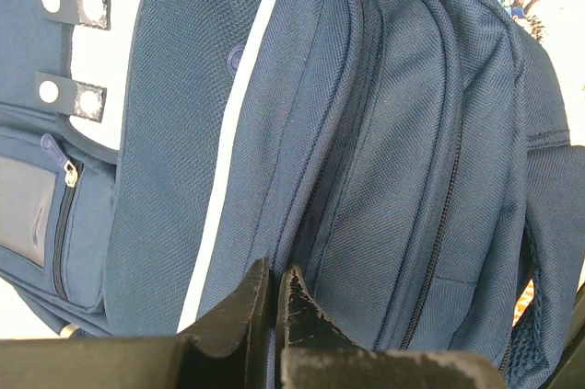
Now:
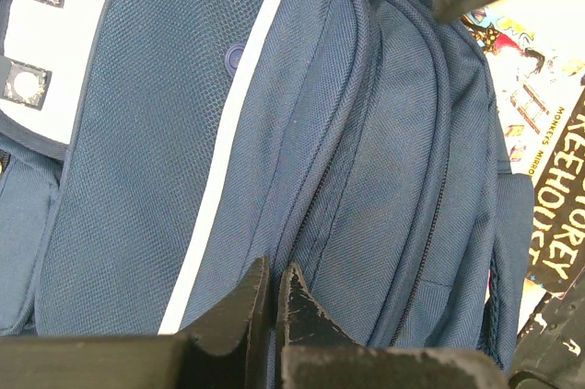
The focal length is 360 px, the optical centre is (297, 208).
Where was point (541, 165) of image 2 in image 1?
out of view
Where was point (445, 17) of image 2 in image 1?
moved
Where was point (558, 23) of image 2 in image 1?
out of view
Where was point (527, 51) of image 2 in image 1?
out of view
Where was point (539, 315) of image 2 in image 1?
out of view
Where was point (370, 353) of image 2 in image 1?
on the gripper
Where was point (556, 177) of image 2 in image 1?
out of view
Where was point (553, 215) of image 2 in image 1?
out of view
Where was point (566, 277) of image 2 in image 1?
out of view
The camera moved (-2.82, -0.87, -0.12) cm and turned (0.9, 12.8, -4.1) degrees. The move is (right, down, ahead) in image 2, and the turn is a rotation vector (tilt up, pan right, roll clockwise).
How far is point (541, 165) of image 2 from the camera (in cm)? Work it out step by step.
Match in image 1: out of view, so can't triangulate
Depth by eye ≈ 22.5 cm
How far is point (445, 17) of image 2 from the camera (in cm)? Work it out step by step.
Match in image 1: it moved, so can't triangulate
Depth by eye ≈ 14.3 cm
